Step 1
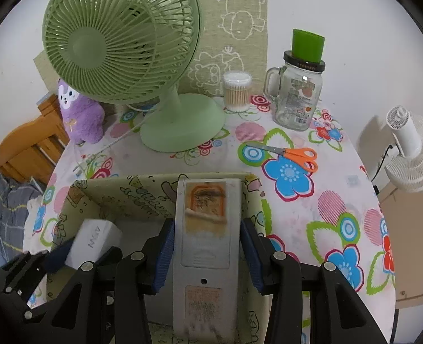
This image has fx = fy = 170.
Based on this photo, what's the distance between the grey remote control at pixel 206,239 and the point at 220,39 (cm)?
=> 37.0 cm
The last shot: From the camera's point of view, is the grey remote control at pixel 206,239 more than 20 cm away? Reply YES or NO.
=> NO
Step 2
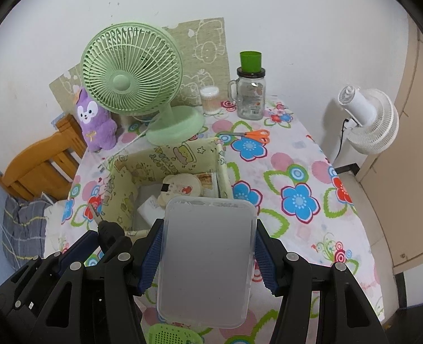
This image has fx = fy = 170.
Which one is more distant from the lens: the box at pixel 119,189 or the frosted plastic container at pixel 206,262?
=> The box
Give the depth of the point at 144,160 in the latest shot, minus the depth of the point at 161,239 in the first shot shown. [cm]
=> 20.7 cm
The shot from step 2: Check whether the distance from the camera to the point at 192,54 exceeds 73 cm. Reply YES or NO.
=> NO
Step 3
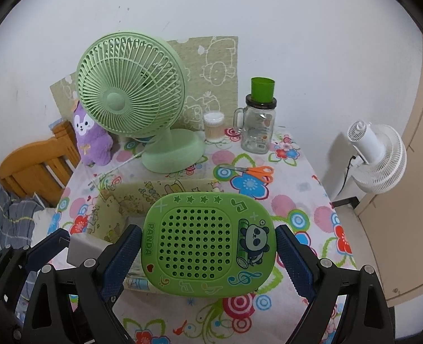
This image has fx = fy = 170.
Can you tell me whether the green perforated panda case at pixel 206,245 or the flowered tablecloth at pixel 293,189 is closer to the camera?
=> The green perforated panda case
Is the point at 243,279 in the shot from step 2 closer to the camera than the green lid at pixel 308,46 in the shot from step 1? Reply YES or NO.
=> YES
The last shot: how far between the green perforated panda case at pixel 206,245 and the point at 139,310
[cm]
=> 22.8 cm
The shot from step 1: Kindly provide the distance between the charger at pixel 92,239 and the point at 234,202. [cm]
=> 12.7 cm
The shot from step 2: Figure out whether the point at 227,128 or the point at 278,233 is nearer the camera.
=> The point at 278,233
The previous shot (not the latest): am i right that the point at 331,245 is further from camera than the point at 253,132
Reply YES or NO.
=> NO
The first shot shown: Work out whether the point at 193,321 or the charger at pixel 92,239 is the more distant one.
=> The charger at pixel 92,239
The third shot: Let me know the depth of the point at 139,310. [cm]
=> 19.4 cm
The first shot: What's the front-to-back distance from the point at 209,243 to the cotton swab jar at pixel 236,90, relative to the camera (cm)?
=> 20.6 cm
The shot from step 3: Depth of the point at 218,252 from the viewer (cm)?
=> 10.2 cm
